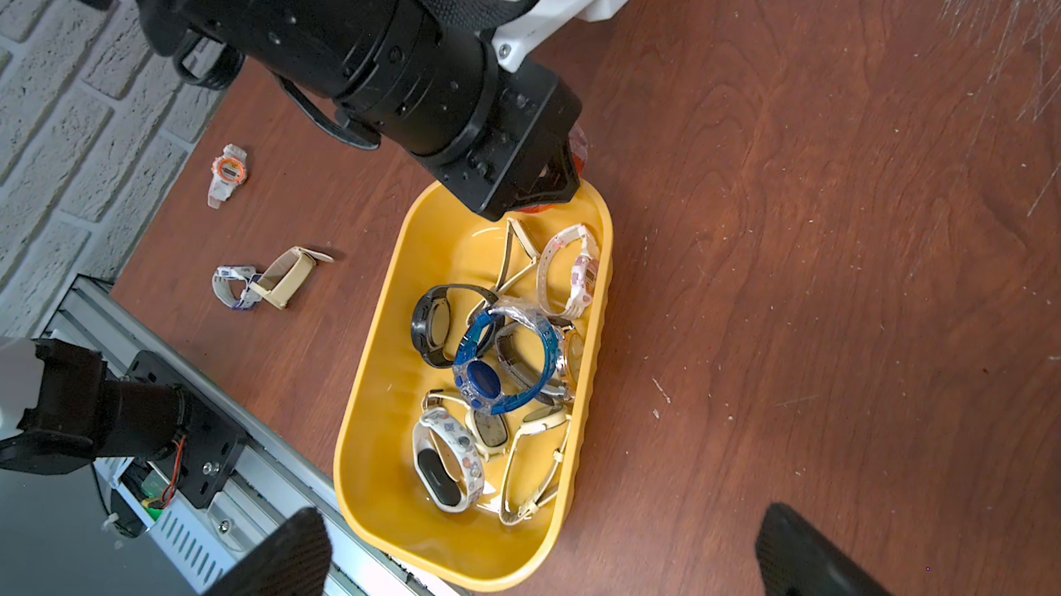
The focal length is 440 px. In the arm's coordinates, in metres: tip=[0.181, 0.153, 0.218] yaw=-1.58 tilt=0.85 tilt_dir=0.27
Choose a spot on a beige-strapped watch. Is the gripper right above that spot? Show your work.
Beige-strapped watch: pixel (289, 277)
Where the gripper would land: (645, 480)
Gap right in the image: about -0.319 m
Gap up in the image: about 0.159 m
Image right, in the arm's axes = (cos(yaw), sin(yaw)) = (cos(-1.58), sin(-1.58)) = (-0.009, -1.000)
Image up, in the arm's axes = (-sin(yaw), cos(yaw)) = (1.000, -0.009)
Move = gap right * image right + gap up * image up = -0.319 * (-0.009, -1.000) + 0.159 * (1.000, -0.009) = (0.162, 0.318) m
New position = tip + move = (0.181, 0.153) + (0.162, 0.318) = (0.343, 0.471) m
Distance to move = sqrt(0.162^2 + 0.318^2) = 0.357 m
Lined up (within 0.02 m)? 0.357 >= 0.02, so no
